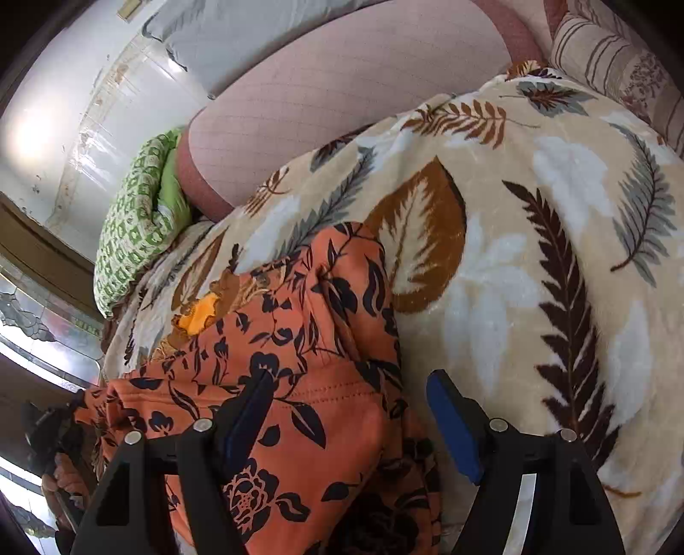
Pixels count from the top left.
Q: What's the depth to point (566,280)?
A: 12.9 cm
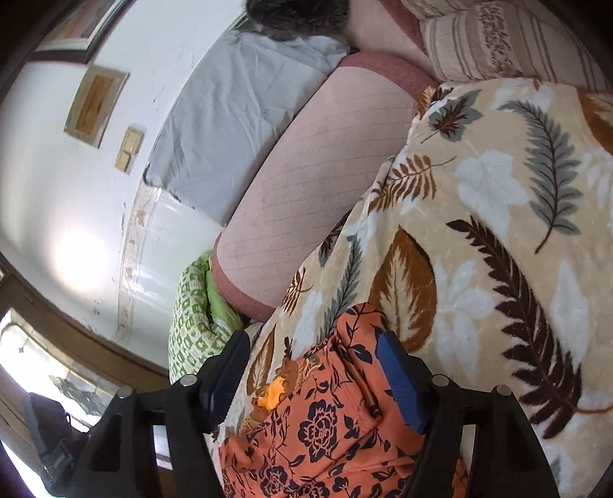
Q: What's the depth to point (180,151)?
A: 54.9 cm
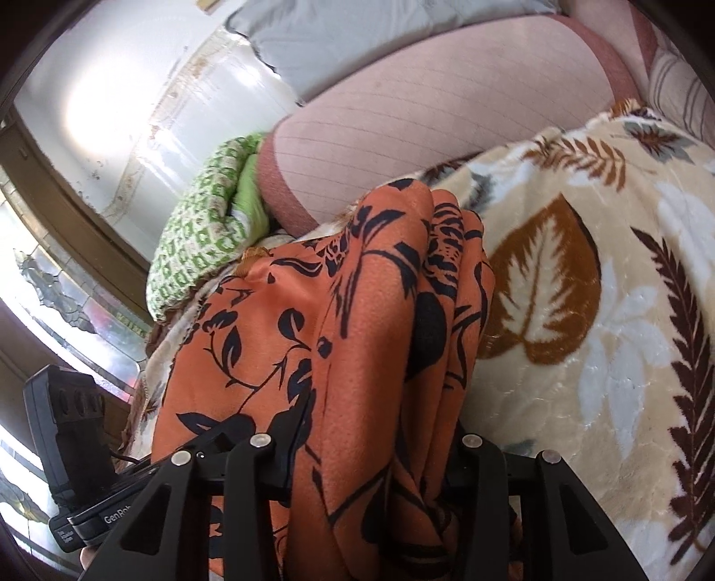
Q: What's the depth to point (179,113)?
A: 54.1 cm
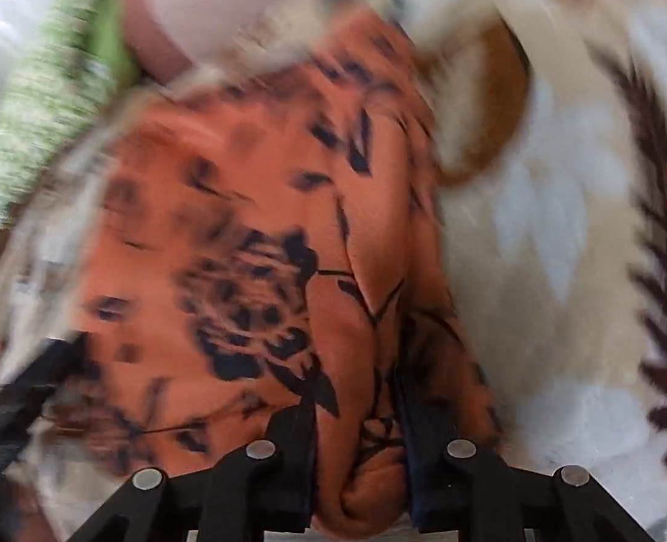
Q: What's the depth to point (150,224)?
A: 18.8 cm
